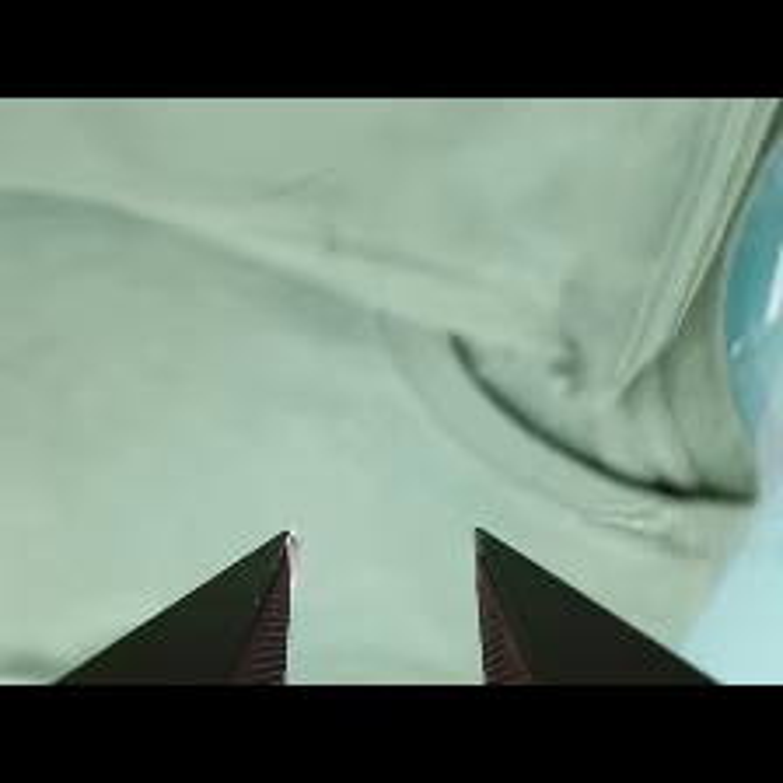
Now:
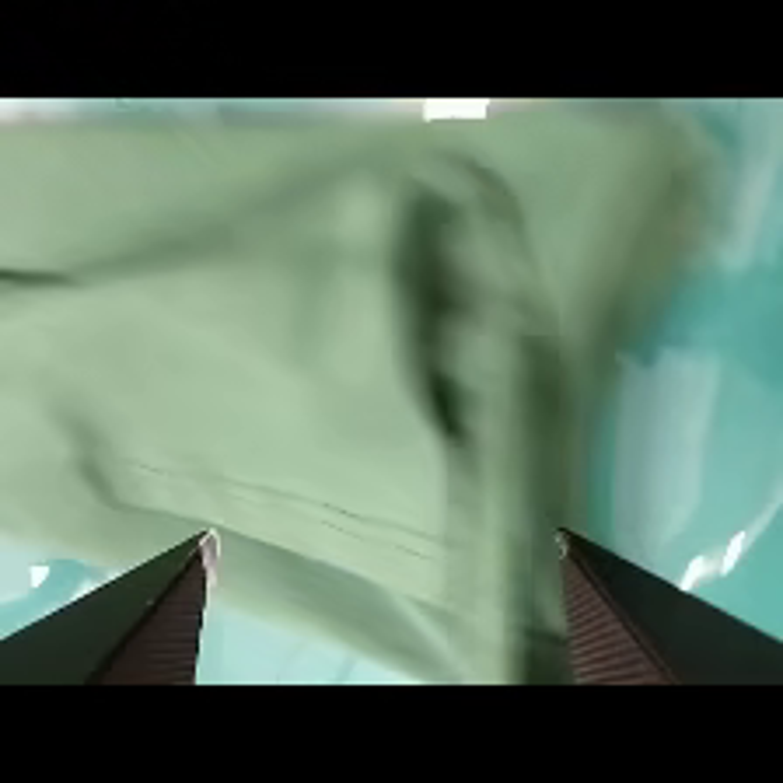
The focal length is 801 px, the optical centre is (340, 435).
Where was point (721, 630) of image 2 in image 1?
on the gripper
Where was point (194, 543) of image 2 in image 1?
on the gripper
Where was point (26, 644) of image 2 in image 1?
on the gripper
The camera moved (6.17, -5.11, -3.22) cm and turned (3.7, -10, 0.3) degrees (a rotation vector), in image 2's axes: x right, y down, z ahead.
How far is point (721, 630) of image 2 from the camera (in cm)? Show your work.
Same point in image 1: it moves with the camera, so can't triangulate
Depth by eye ≈ 12.4 cm
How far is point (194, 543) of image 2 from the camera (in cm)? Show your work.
Same point in image 1: it moves with the camera, so can't triangulate
Depth by eye ≈ 15.6 cm
